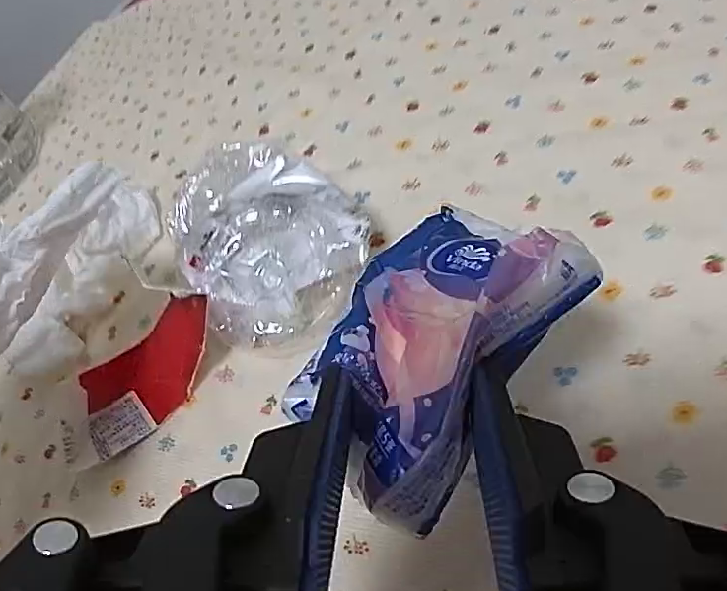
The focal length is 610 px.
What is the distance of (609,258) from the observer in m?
0.199

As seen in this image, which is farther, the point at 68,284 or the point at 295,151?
the point at 295,151

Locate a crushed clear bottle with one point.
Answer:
[263,247]

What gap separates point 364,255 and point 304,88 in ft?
0.526

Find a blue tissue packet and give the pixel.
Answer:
(446, 306)

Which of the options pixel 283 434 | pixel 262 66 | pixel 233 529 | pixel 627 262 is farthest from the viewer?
pixel 262 66

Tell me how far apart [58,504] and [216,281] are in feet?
0.403

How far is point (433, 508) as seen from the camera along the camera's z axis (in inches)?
4.67

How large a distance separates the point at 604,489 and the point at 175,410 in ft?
0.630

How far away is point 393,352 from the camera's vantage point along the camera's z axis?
0.125 m

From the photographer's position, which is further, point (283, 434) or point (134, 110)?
point (134, 110)

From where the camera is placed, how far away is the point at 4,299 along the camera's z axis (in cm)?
19.5

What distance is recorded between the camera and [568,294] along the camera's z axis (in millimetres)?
123

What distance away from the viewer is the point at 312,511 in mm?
83

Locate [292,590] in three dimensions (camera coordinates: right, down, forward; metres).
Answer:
(-0.009, 0.037, 0.069)

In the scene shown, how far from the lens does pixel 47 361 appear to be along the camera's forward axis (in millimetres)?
274

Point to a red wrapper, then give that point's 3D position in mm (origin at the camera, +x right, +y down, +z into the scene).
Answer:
(150, 375), at (-92, 36, 251)

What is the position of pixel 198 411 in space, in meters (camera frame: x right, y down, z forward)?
(-0.065, 0.046, 0.230)

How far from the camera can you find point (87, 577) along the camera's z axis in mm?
67

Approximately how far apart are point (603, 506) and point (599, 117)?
208 millimetres
